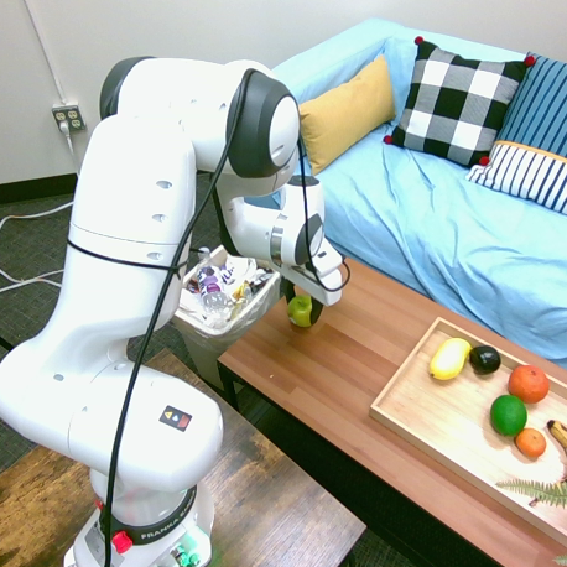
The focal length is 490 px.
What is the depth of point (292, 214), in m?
0.870
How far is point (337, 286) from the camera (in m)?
0.994
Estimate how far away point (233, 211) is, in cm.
80.6
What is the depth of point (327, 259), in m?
0.971
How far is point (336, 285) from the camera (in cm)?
99.0
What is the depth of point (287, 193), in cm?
90.1
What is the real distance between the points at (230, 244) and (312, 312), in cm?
28.6
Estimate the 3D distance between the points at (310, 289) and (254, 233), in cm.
22.1
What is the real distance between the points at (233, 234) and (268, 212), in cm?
7.5
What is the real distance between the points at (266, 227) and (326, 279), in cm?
18.1
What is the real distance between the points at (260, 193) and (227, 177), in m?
0.058
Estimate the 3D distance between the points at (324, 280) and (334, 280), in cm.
2.5
